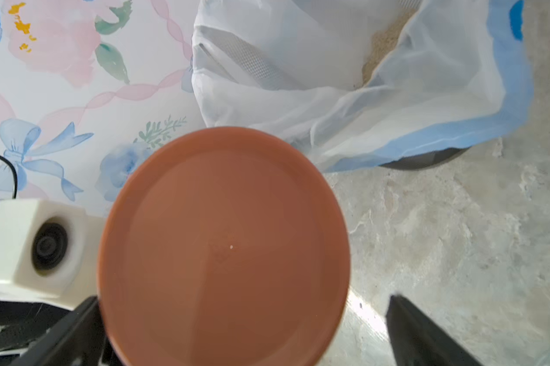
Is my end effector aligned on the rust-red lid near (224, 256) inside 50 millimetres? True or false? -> True
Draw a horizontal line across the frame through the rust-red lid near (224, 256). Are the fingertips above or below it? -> Below
